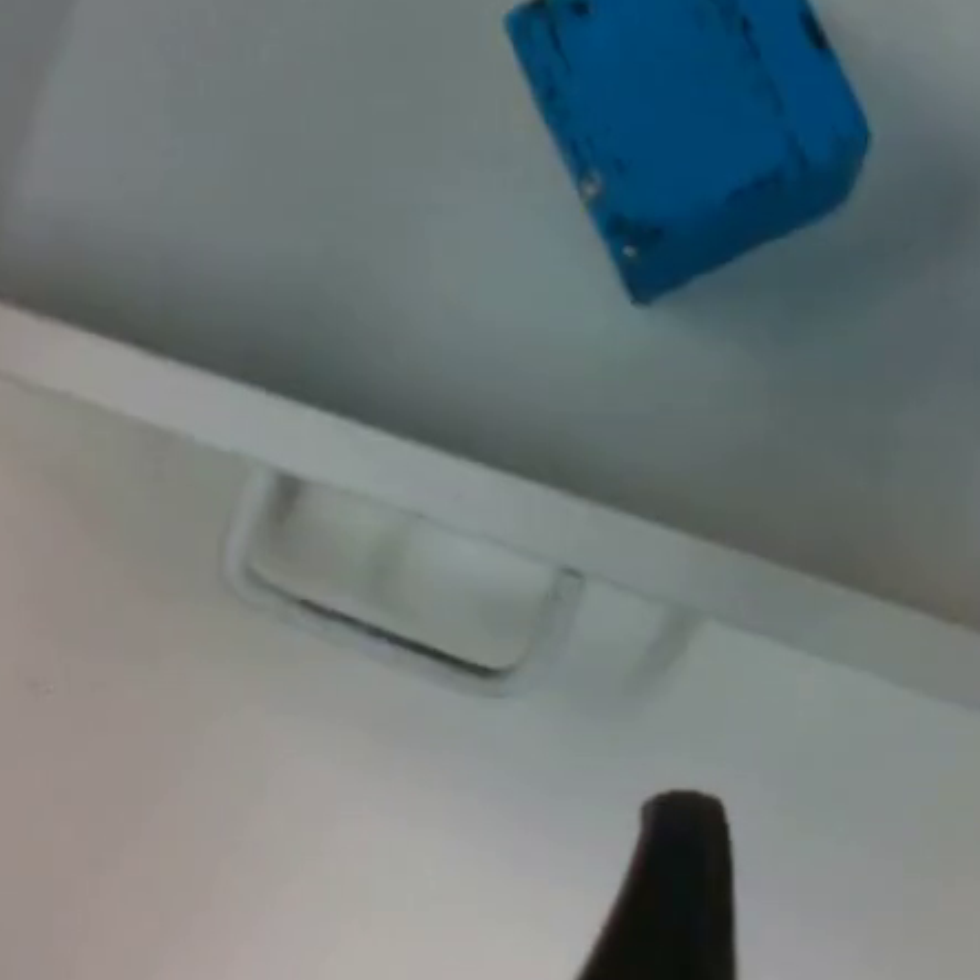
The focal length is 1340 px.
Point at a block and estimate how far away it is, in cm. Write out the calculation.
Location: (686, 118)
Edge pixels: (565, 162), (824, 32)
Size in pixels = √((824 − 565)² + (162 − 32)²) = 290 px
Physical size ≈ 5.0 cm
Depth = focal length × physical size / size in pixels = 1340 × 5.0 / 290 = 23.1 cm
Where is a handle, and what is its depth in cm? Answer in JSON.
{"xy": [381, 636], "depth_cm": 27.7}
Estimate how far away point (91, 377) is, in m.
0.229
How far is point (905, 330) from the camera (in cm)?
28.9
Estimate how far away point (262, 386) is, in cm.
28.8
